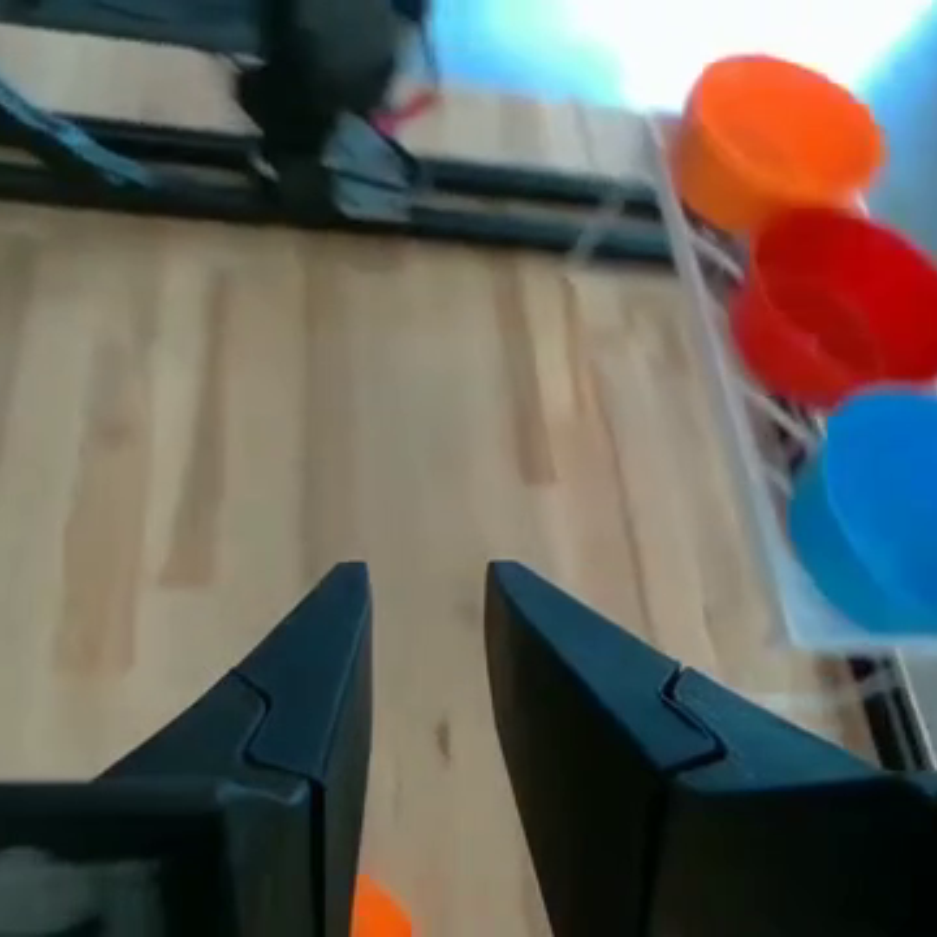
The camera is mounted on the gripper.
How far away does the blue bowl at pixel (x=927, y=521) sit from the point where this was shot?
Approximately 41.5 centimeters.

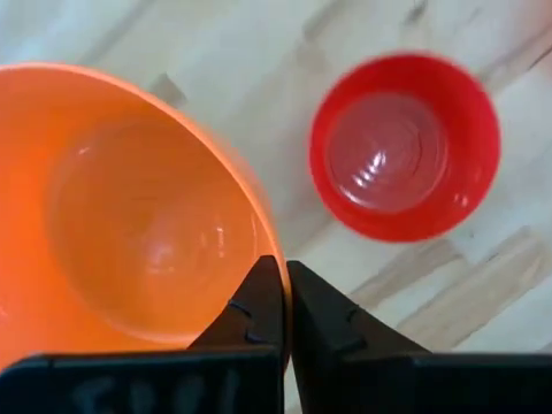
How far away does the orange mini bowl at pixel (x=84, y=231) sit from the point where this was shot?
Approximately 14.7 centimeters.

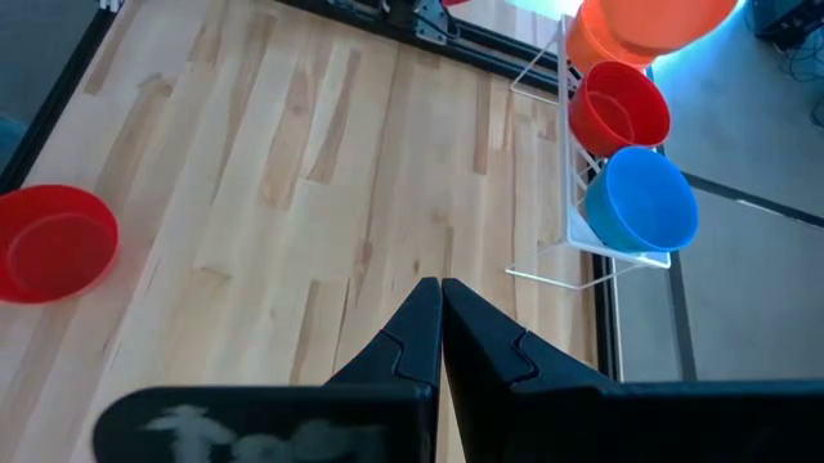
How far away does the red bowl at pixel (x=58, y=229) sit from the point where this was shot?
Approximately 43.6 centimeters.

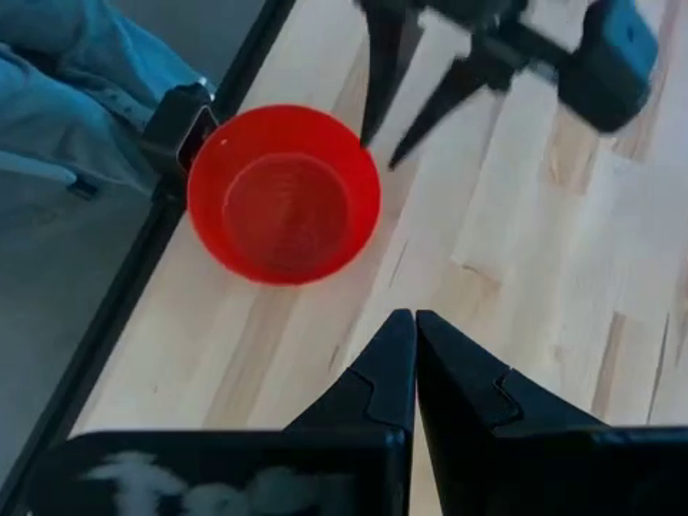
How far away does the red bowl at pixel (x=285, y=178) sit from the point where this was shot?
Approximately 33.6 centimeters.

